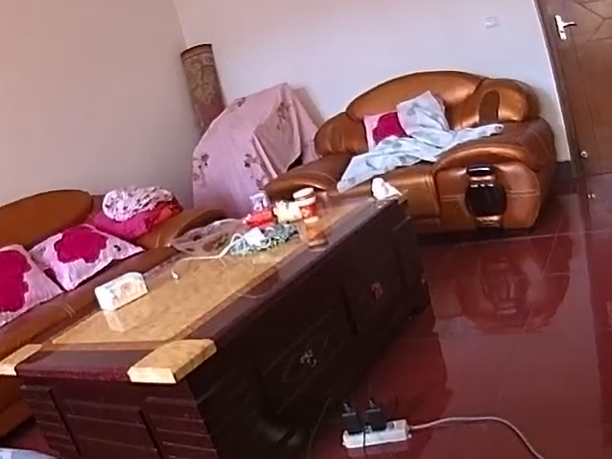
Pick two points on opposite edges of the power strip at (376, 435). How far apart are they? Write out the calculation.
Real size ≈ 17.0 cm
Edges: (343, 443), (408, 428)
Size in pixels = √((408 − 343)² + (443 − 428)²) = 67 px
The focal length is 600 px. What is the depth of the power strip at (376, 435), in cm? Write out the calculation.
Depth = focal length × real size ÷ size in pixels = 600 × 17.0 ÷ 67 = 152.2 cm
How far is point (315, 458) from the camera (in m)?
1.48
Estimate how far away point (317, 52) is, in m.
3.87
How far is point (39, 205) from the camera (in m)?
2.97
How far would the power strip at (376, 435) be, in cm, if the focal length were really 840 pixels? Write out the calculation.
Depth = focal length × real size ÷ size in pixels = 840 × 17.0 ÷ 67 = 213.1 cm
